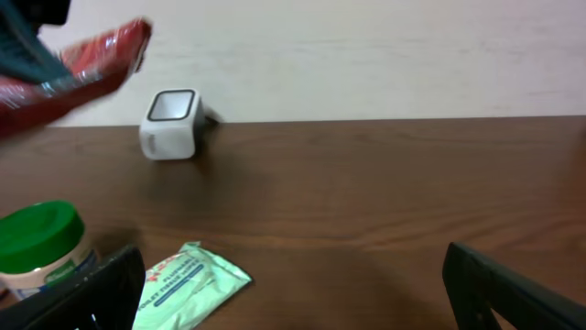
Q: Imagine looking back at the camera from the far side of the scene. Would the jar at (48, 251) be on your left or right compared to the teal packet at (194, 280)?
A: right
Q: After a horizontal flip of this photo, the jar would be on which side of the gripper: left or right?
A: right
Q: If the photo were rotated a quarter turn clockwise, would the teal packet at (194, 280) end up nearer the top or bottom?
A: top
